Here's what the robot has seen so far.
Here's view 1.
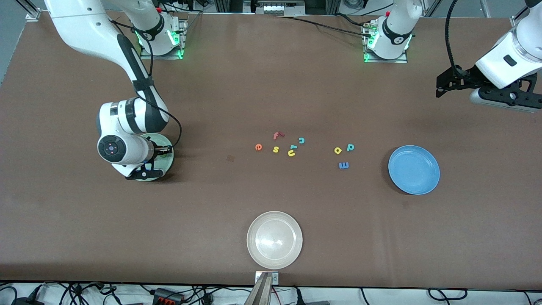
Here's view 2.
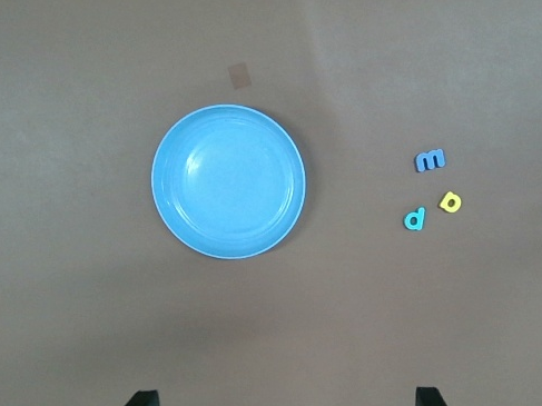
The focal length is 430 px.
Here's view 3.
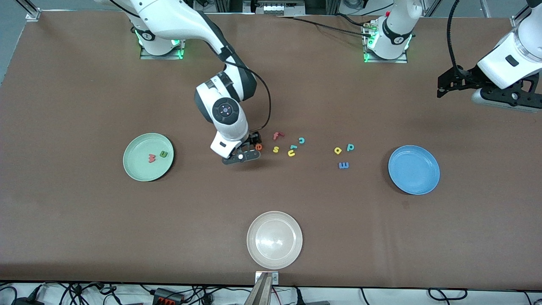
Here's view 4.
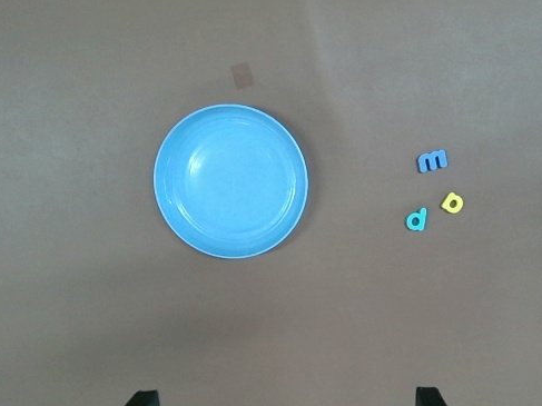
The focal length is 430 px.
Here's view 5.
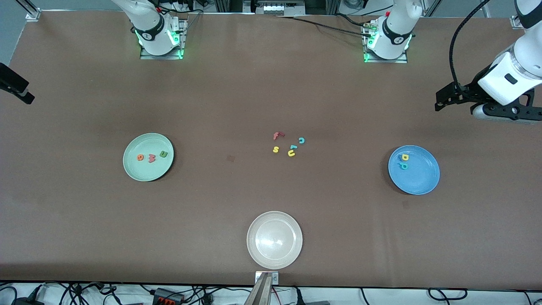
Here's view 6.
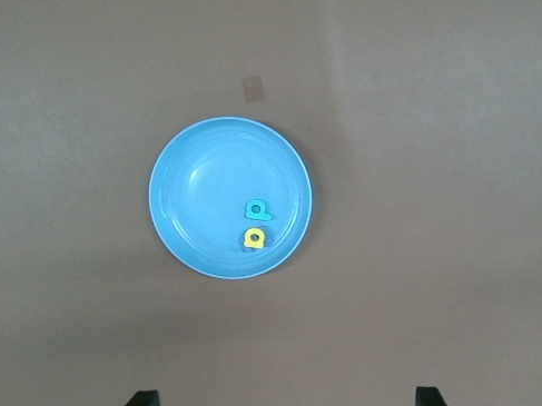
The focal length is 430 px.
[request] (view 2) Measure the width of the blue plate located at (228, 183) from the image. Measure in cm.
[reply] 19.8
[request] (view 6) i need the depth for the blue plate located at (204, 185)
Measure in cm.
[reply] 53.5
